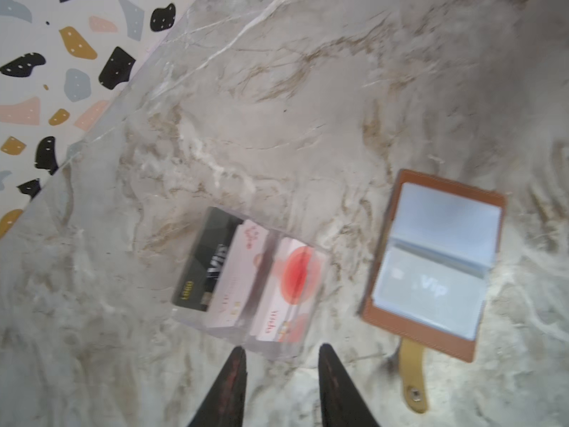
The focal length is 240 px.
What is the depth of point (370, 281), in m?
0.251
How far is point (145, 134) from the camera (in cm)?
32.1
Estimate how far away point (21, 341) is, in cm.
29.3
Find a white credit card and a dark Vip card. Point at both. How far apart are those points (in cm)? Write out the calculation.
White credit card: pixel (244, 257), depth ~ 21.7 cm
Dark Vip card: pixel (204, 265), depth ~ 21.5 cm
Offset in the image plane ~ 3.6 cm
Depth offset = 21.7 - 21.5 = 0.2 cm
Straight-line distance = sqrt(offset in the image plane**2 + depth offset**2) = sqrt(3.6**2 + 0.2**2) = 3.6 cm
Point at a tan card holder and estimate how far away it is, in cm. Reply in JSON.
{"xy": [434, 338], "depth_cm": 22.9}
